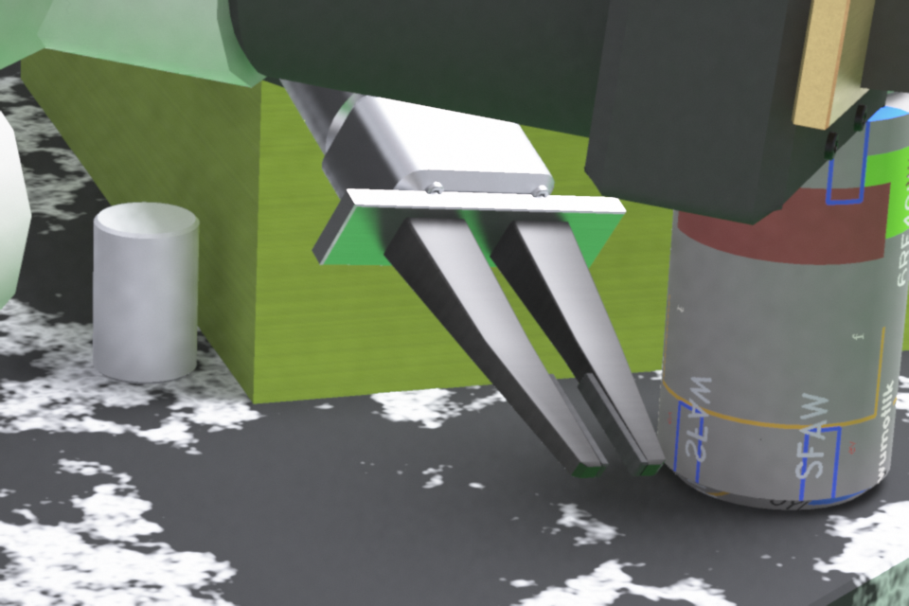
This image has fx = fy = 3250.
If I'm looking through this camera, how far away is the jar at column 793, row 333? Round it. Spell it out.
One hundred three centimetres.

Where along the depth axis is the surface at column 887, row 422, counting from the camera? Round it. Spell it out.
One hundred six centimetres.

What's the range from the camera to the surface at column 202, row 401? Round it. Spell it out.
One hundred twelve centimetres.

